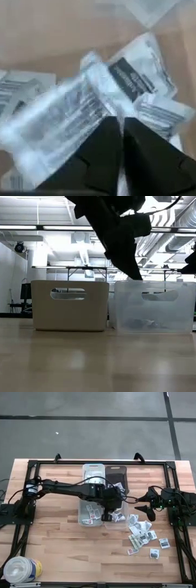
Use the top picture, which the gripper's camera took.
viewer distance to the spot at (22, 122): 8.5 inches
the spot at (128, 46) depth value: 8.7 inches
the spot at (77, 30) z distance from camera: 9.5 inches
depth at the blurred packet located at (62, 103): 8.5 inches
the spot at (20, 59) depth value: 9.5 inches
the spot at (22, 94) range from camera: 8.7 inches
the blurred packet located at (62, 103) → the packets located at (146, 90) length: 2.4 inches
range to the packets located at (146, 90): 8.3 inches
